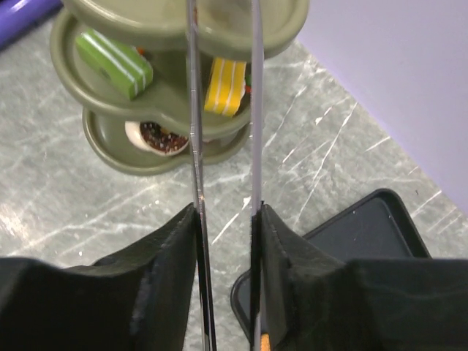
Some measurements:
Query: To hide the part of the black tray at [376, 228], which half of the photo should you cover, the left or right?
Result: right
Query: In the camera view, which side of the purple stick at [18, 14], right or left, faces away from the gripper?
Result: left
